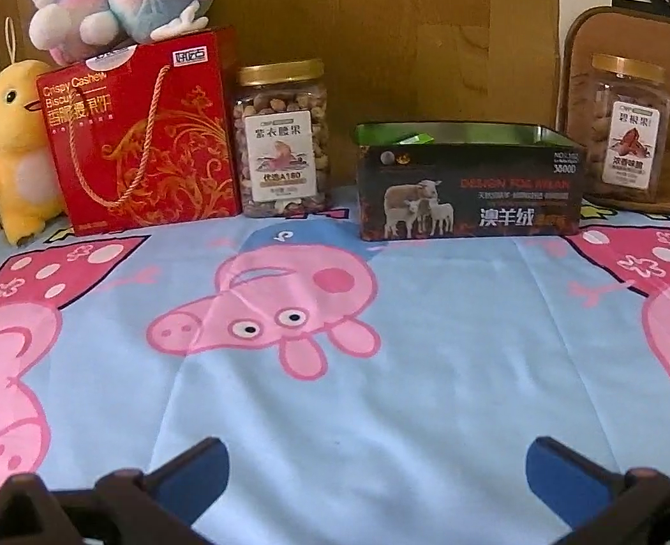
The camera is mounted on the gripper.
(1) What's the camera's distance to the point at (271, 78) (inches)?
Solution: About 16.7 in
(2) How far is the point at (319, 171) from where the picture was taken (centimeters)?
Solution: About 46.2 cm
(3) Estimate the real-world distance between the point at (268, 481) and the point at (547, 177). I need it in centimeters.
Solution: About 32.4 cm
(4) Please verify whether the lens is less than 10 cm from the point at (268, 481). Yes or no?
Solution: No
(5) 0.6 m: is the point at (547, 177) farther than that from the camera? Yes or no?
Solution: No
